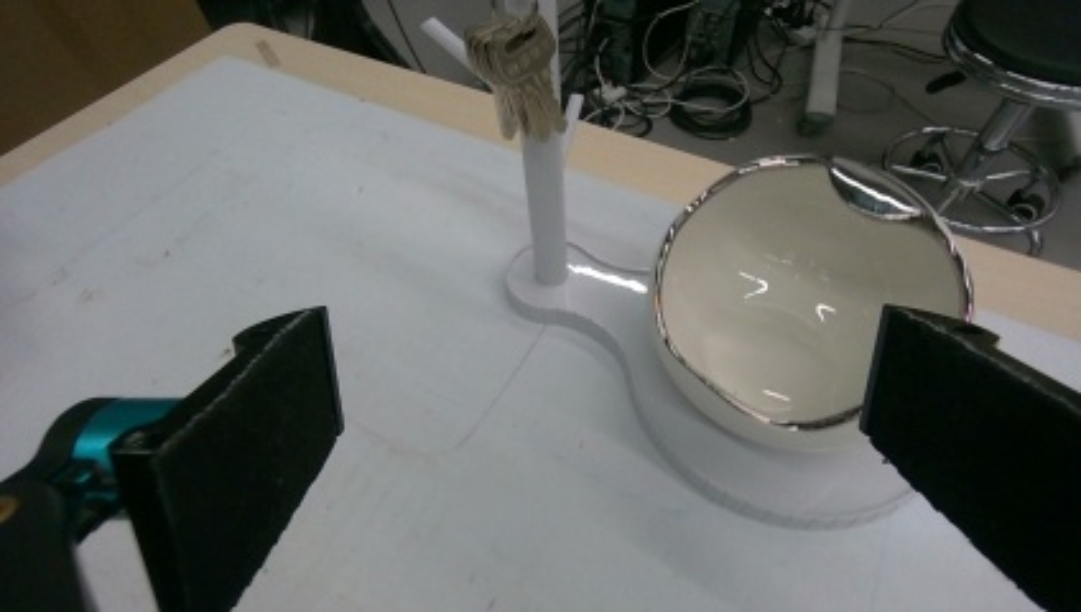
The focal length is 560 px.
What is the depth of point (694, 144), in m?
1.474
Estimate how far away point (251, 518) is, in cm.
6.8
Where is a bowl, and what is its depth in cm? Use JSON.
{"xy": [809, 243], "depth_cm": 28.2}
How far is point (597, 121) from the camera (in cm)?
153.5
